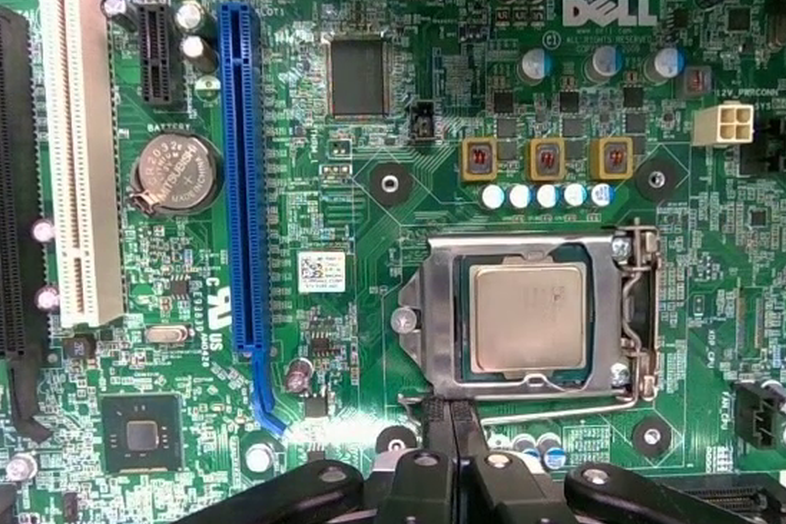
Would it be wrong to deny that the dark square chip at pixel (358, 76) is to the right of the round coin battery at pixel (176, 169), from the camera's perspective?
yes
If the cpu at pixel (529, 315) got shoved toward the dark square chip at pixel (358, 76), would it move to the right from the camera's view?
no
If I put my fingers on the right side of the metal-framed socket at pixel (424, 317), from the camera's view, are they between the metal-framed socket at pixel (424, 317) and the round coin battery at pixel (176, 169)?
no
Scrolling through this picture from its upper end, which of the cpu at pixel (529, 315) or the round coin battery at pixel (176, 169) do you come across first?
the round coin battery
